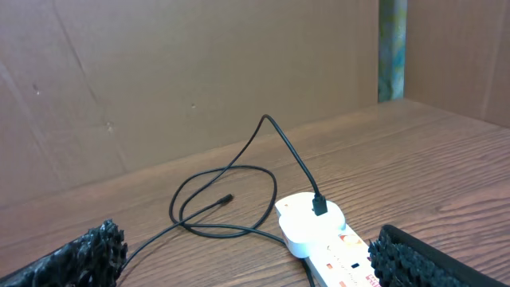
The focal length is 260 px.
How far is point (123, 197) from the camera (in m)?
0.512
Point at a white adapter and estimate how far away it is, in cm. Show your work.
Position in the image: (323, 241)
Edge pixels: (306, 260), (349, 228)
Apparent size = sqrt((349 - 306)**2 + (260 - 228)**2) = 54 px
True size ~ 6.1 cm
Depth = focal length * true size / apparent size = 260 * 6.1 / 54 = 29.4 cm
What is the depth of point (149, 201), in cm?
47.7
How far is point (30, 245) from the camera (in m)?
0.430
